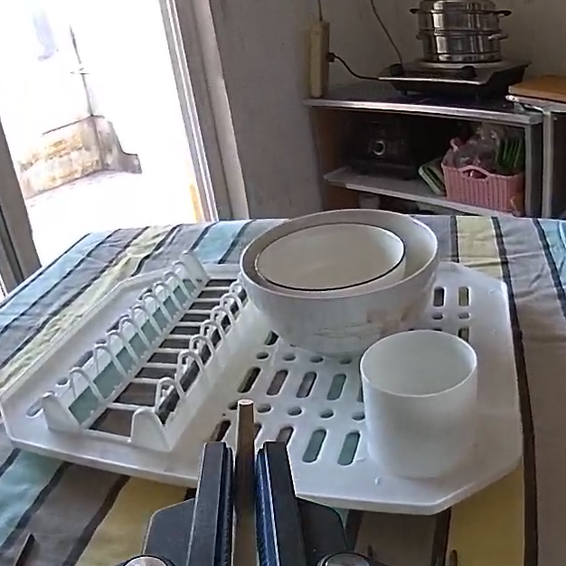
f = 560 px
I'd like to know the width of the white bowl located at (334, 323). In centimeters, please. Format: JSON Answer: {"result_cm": 13.4}
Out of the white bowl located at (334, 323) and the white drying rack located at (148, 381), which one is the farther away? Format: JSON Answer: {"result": "white drying rack"}
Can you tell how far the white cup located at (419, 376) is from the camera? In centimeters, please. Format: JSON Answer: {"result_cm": 32.3}
